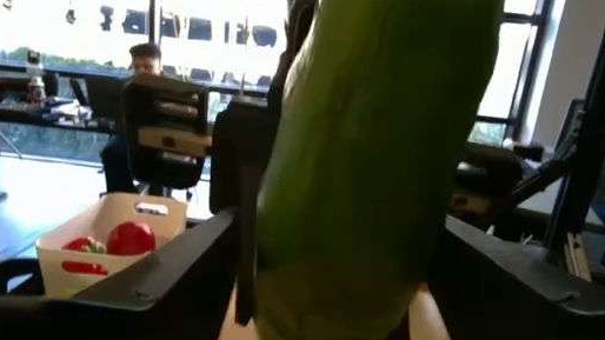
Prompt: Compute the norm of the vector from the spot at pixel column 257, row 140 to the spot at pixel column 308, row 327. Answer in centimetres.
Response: 8.1

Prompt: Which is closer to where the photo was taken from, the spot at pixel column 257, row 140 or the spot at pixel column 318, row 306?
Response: spot at pixel column 318, row 306

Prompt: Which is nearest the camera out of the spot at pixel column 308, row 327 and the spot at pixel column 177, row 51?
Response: spot at pixel column 308, row 327

